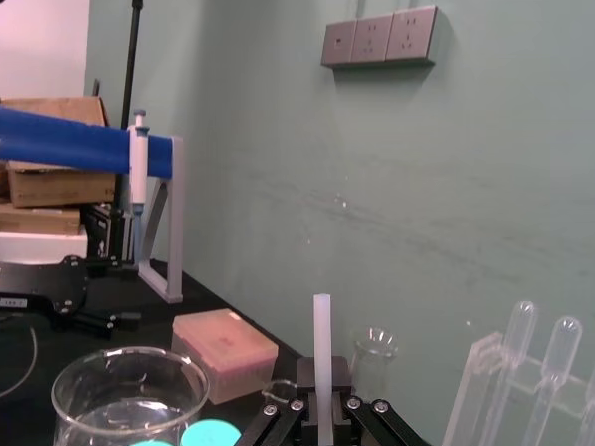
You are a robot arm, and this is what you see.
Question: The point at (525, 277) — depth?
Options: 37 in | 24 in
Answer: 24 in

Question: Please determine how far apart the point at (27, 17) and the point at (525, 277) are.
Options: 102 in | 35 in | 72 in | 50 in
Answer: 102 in

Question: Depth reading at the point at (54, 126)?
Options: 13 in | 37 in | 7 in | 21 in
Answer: 21 in

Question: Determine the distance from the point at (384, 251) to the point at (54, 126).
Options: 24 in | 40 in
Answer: 24 in

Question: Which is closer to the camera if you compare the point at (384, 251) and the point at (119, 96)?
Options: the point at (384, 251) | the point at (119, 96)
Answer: the point at (384, 251)

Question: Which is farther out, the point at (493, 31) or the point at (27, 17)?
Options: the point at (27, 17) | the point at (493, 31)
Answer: the point at (27, 17)

